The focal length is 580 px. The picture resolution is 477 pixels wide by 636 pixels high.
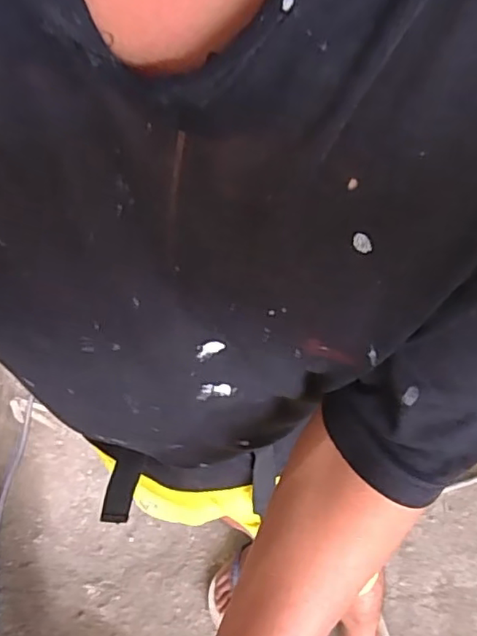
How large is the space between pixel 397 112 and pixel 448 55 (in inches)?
0.74

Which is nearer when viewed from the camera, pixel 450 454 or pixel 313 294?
pixel 313 294

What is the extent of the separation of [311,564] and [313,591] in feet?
0.055

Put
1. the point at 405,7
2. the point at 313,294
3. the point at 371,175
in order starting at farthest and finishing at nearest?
1. the point at 313,294
2. the point at 371,175
3. the point at 405,7

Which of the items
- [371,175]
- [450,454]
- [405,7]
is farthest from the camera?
[450,454]

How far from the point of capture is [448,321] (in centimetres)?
25.1

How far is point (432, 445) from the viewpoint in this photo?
30.6 centimetres

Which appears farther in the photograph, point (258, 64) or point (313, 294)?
point (313, 294)

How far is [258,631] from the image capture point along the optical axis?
1.056 ft

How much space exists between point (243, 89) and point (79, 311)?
0.134 metres

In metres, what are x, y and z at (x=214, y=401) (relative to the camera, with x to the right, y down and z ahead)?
(-0.012, 0.053, 0.349)

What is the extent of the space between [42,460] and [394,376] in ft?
4.464

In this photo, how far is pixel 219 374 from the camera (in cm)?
33.2

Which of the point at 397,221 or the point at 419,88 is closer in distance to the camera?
the point at 419,88

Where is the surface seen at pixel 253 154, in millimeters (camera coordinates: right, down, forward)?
(7, -47, 193)

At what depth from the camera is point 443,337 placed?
0.261m

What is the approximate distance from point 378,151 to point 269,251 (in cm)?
5.4

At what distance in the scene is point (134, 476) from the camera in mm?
535

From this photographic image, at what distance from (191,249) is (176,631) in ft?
3.843

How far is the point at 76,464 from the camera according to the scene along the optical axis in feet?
4.947

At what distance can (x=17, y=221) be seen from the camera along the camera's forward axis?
0.748 feet

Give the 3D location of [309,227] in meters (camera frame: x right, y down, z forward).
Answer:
(0.026, -0.029, 0.211)

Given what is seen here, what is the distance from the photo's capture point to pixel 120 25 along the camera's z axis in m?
0.179
